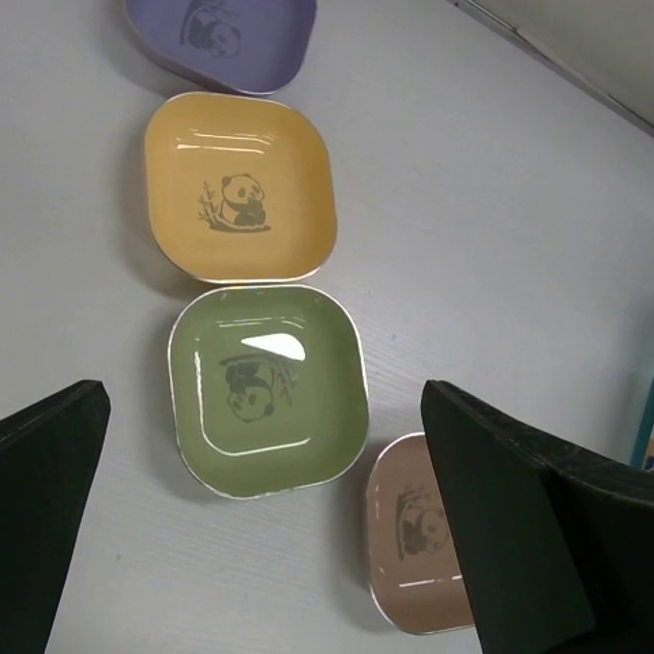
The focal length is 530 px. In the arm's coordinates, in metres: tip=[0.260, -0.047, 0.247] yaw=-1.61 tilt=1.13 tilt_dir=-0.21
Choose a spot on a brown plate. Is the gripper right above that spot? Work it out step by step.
Brown plate: pixel (417, 585)
Where the gripper would land: (155, 426)
Offset right in the picture ≈ 0.207 m
Offset up in the picture ≈ -0.121 m
Picture right, in the arm's axes = (cos(yaw), sin(yaw)) = (cos(-1.61), sin(-1.61)) = (-0.039, -0.999)
Picture up, in the arm's axes = (-sin(yaw), cos(yaw)) = (0.999, -0.039)
Move = offset right * picture right + offset up * picture up = 0.207 * (-0.039, -0.999) + (-0.121) * (0.999, -0.039) = (-0.129, -0.202) m
Goal = tip + move = (0.260, -0.047) + (-0.129, -0.202) = (0.131, -0.249) m
Distance to move = sqrt((-0.129)^2 + (-0.202)^2) = 0.240 m
Lined up (within 0.02 m)? 0.240 >= 0.02, so no
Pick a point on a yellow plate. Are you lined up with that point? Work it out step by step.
Yellow plate: pixel (239, 169)
Where the gripper would land: (155, 426)
Offset right in the picture ≈ 0.053 m
Offset up in the picture ≈ 0.199 m
Picture right, in the arm's axes = (cos(yaw), sin(yaw)) = (cos(-1.61), sin(-1.61)) = (-0.039, -0.999)
Picture up, in the arm's axes = (-sin(yaw), cos(yaw)) = (0.999, -0.039)
Move = offset right * picture right + offset up * picture up = 0.053 * (-0.039, -0.999) + 0.199 * (0.999, -0.039) = (0.197, -0.061) m
Goal = tip + move = (0.260, -0.047) + (0.197, -0.061) = (0.457, -0.108) m
Distance to move = sqrt(0.197^2 + (-0.061)^2) = 0.206 m
Lined up (within 0.02 m)? 0.206 >= 0.02, so no
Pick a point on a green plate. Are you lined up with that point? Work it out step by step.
Green plate: pixel (269, 387)
Where the gripper would land: (155, 426)
Offset right in the picture ≈ 0.082 m
Offset up in the picture ≈ 0.030 m
Picture right, in the arm's axes = (cos(yaw), sin(yaw)) = (cos(-1.61), sin(-1.61)) = (-0.039, -0.999)
Picture up, in the arm's axes = (-sin(yaw), cos(yaw)) = (0.999, -0.039)
Move = offset right * picture right + offset up * picture up = 0.082 * (-0.039, -0.999) + 0.030 * (0.999, -0.039) = (0.027, -0.083) m
Goal = tip + move = (0.260, -0.047) + (0.027, -0.083) = (0.287, -0.130) m
Distance to move = sqrt(0.027^2 + (-0.083)^2) = 0.087 m
Lined up (within 0.02 m)? 0.087 >= 0.02, so no
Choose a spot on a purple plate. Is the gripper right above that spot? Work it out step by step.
Purple plate: pixel (241, 47)
Where the gripper would land: (155, 426)
Offset right in the picture ≈ 0.053 m
Offset up in the picture ≈ 0.308 m
Picture right, in the arm's axes = (cos(yaw), sin(yaw)) = (cos(-1.61), sin(-1.61)) = (-0.039, -0.999)
Picture up, in the arm's axes = (-sin(yaw), cos(yaw)) = (0.999, -0.039)
Move = offset right * picture right + offset up * picture up = 0.053 * (-0.039, -0.999) + 0.308 * (0.999, -0.039) = (0.306, -0.065) m
Goal = tip + move = (0.260, -0.047) + (0.306, -0.065) = (0.566, -0.112) m
Distance to move = sqrt(0.306^2 + (-0.065)^2) = 0.313 m
Lined up (within 0.02 m)? 0.313 >= 0.02, so no
